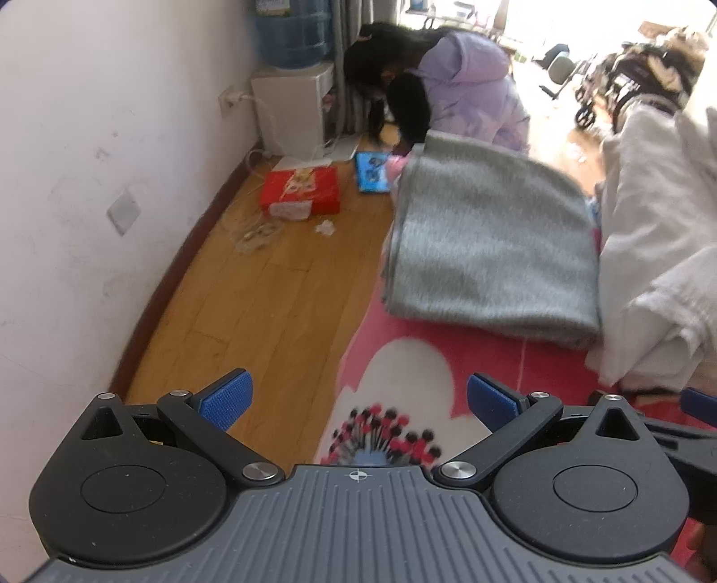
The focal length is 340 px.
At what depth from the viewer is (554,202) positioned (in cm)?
32.4

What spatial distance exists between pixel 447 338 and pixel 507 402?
20.8cm

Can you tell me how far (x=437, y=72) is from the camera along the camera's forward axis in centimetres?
65.7

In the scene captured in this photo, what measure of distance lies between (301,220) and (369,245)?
0.730ft

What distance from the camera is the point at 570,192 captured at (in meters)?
0.334

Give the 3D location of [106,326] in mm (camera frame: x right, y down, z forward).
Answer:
(-597, 78, 626)

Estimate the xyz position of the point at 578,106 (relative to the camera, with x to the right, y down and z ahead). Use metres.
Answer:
(1.304, -1.115, 1.462)

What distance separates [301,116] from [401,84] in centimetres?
41.7

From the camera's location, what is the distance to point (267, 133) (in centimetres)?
107.8

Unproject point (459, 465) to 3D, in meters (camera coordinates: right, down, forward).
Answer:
(0.022, 0.038, 0.065)

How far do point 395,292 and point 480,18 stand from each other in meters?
1.523

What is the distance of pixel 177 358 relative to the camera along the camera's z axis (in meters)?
0.757

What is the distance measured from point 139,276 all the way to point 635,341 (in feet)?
3.054

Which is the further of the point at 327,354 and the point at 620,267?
the point at 327,354

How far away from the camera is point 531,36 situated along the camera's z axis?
164.4 cm

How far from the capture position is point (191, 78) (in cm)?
66.6

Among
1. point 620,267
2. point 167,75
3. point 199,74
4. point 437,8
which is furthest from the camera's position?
point 437,8

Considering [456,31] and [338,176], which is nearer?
[456,31]

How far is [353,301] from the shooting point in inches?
33.33

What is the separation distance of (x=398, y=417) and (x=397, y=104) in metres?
0.758

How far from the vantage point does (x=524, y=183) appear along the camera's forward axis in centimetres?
33.1

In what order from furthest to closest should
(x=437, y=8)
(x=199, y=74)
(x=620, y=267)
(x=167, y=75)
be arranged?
1. (x=437, y=8)
2. (x=199, y=74)
3. (x=167, y=75)
4. (x=620, y=267)

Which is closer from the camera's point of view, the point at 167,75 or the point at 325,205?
the point at 167,75
